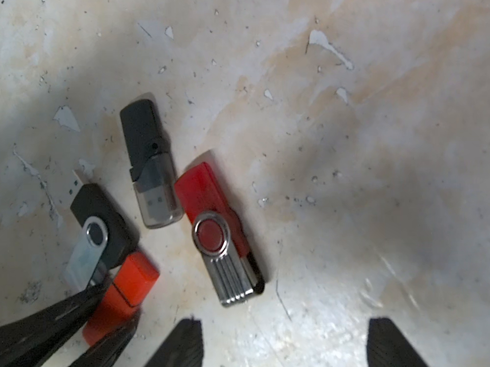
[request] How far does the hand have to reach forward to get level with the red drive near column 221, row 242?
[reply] Roughly 4.1 centimeters.
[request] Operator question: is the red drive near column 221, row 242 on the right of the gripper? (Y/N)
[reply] N
